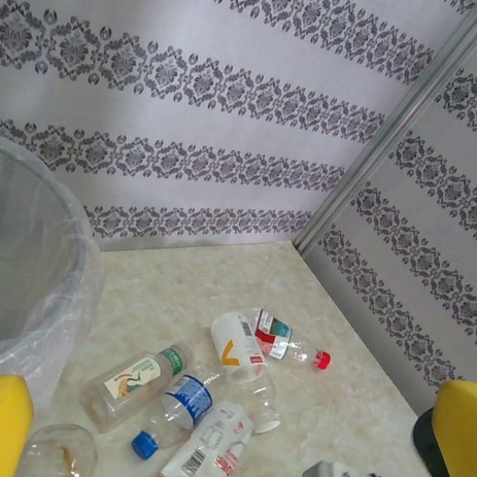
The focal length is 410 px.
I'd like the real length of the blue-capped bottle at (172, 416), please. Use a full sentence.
Measured along its longest side, the blue-capped bottle at (172, 416) is about 15.3 centimetres.

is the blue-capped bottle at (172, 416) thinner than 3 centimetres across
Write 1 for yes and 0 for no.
0

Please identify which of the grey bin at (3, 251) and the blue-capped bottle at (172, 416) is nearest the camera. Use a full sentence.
Between the grey bin at (3, 251) and the blue-capped bottle at (172, 416), the one closer to the camera is the grey bin.

